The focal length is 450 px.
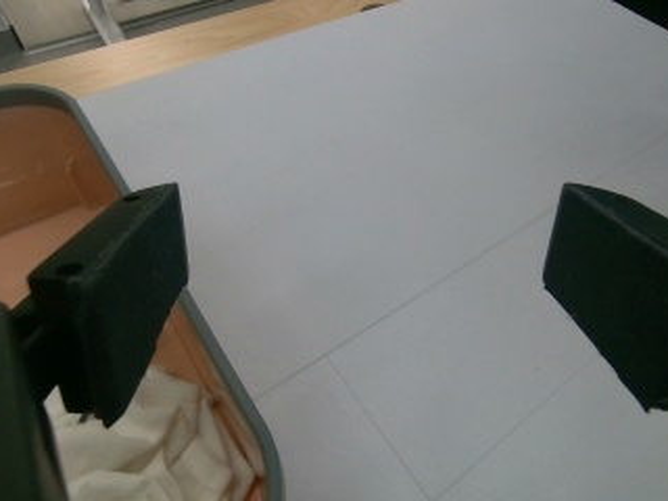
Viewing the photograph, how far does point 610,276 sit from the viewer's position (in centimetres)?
8.1

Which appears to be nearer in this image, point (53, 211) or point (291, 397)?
point (291, 397)

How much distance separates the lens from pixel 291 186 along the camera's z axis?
334mm

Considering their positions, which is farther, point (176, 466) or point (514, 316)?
point (514, 316)

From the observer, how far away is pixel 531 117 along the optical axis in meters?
0.40

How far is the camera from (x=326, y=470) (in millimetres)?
225

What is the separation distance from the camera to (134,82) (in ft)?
1.28

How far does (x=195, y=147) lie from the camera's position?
35.0 cm

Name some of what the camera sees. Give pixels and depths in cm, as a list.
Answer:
- cloth [147,439]: 19.3 cm

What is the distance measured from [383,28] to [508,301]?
0.33 meters

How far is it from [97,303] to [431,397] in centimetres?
21.8

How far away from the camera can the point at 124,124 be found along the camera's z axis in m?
0.36

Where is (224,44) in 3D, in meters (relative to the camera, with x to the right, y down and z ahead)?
(-0.113, -0.213, 0.466)

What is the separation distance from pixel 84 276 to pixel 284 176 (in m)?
0.28

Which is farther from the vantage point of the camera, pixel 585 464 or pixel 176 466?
pixel 585 464

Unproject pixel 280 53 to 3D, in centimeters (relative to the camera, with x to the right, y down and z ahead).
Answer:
(-5.1, -18.8, 43.0)

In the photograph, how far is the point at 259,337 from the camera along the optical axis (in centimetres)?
26.4
